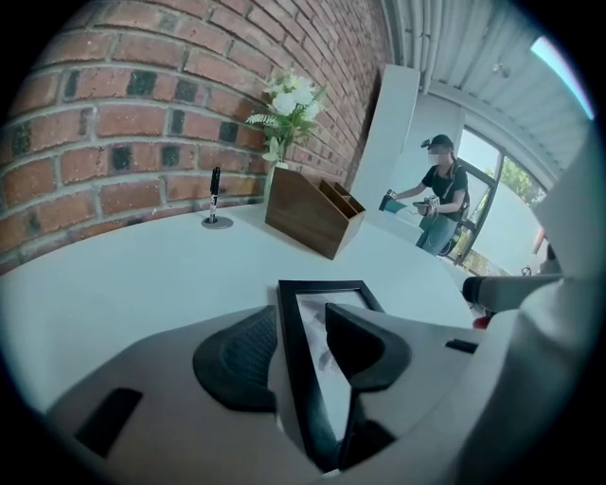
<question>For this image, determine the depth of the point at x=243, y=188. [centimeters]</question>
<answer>Around 33.5 centimeters.</answer>
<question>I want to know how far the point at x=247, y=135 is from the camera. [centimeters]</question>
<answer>27.1 centimeters from the camera.</answer>
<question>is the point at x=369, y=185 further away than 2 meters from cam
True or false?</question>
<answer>False.</answer>
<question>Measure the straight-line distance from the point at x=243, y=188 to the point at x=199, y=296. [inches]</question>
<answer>Roughly 11.5 inches.</answer>
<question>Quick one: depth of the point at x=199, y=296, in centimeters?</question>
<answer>I'd estimate 11.2 centimeters.</answer>
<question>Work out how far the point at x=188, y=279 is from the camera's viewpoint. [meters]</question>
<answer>About 0.123 meters.</answer>
